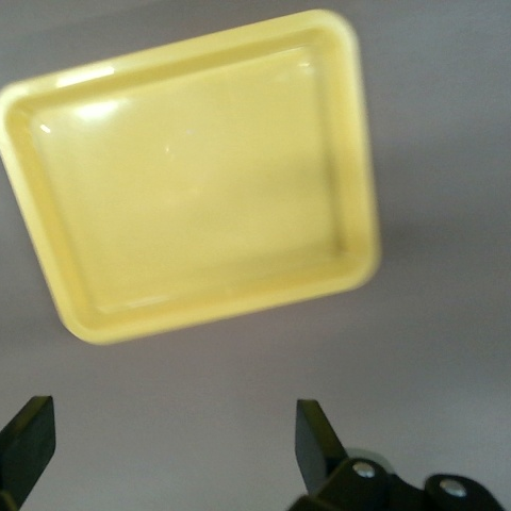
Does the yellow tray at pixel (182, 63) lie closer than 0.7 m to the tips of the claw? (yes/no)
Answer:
Yes
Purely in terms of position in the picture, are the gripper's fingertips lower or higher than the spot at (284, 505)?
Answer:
Higher
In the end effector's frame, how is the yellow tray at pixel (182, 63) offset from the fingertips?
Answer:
0.008 m to the left / 0.209 m up / 0.232 m forward
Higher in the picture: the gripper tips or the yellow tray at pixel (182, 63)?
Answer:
The yellow tray at pixel (182, 63)
